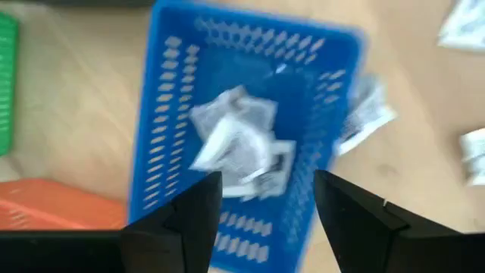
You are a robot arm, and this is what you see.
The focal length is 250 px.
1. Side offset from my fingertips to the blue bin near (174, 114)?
left by 5.9 cm
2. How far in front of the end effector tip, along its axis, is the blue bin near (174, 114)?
approx. 7.1 cm
